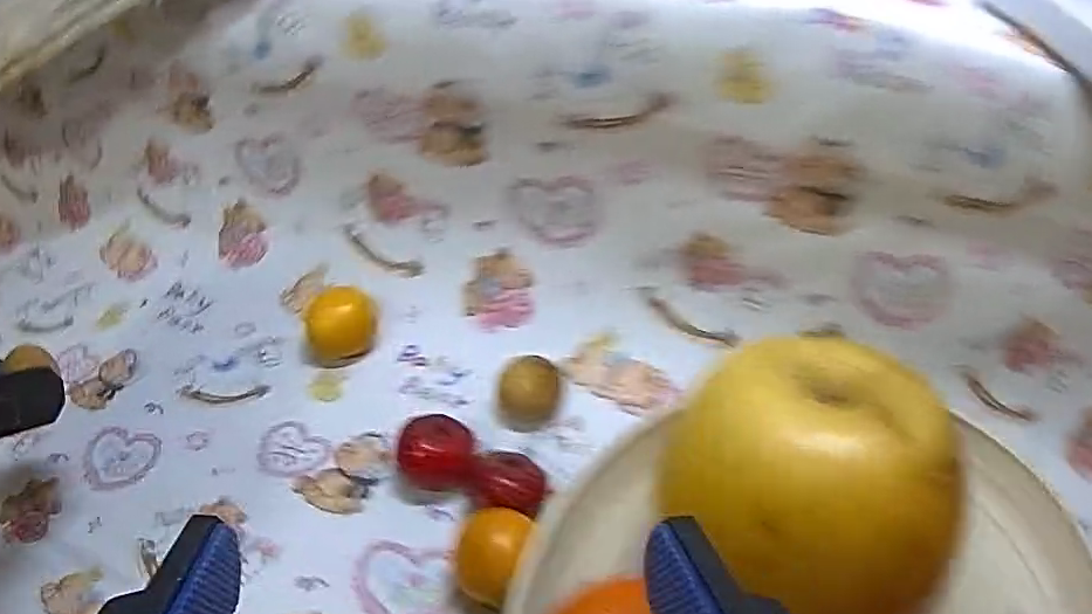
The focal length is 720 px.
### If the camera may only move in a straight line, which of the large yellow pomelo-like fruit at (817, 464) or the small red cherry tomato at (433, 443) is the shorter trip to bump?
The large yellow pomelo-like fruit

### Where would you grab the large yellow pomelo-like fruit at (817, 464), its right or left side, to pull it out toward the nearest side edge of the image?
Right

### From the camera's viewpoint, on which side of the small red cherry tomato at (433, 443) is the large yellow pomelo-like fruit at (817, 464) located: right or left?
Right

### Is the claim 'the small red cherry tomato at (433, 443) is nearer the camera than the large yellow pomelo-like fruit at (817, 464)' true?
No

